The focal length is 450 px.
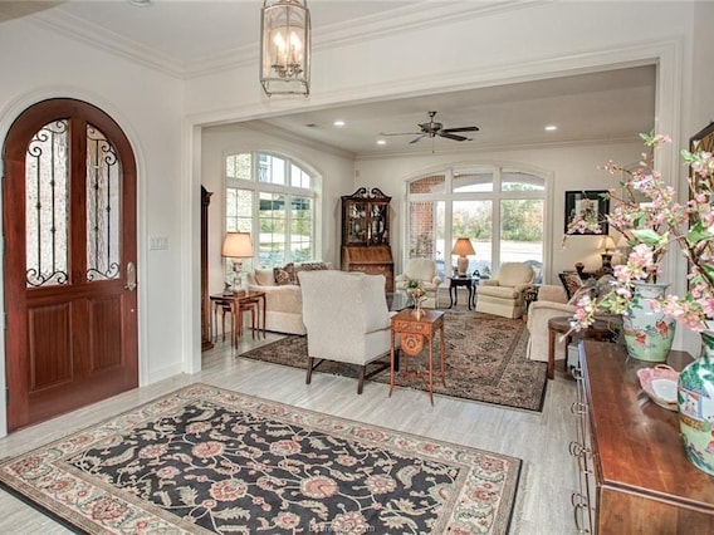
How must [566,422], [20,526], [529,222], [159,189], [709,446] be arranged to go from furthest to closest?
1. [529,222]
2. [159,189]
3. [566,422]
4. [20,526]
5. [709,446]

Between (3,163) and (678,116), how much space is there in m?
4.20

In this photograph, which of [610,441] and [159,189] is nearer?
[610,441]

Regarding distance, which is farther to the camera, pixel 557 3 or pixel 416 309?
pixel 416 309

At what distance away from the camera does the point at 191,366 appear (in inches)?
175

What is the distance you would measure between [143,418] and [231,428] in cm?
72

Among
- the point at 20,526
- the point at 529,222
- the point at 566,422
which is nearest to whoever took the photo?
the point at 20,526

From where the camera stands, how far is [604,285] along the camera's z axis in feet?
12.2

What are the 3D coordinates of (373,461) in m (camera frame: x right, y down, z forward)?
(0.10, 1.21, 2.79)

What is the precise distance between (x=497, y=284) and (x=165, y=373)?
18.8ft

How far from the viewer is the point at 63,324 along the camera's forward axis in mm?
3371

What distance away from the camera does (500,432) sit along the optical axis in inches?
128

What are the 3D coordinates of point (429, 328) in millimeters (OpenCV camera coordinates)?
(595, 505, 3728)

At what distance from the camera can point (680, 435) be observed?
4.36 ft

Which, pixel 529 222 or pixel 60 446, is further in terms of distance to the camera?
pixel 529 222

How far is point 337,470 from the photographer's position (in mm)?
2681

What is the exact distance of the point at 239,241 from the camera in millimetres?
5639

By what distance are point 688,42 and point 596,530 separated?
2649 mm

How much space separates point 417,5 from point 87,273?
3.20 meters

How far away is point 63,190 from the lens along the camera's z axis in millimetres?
3339

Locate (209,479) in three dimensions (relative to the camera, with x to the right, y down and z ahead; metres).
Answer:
(-0.85, 1.22, 2.55)

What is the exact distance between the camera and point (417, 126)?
6.93 metres

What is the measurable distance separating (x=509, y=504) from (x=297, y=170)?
6.63 meters
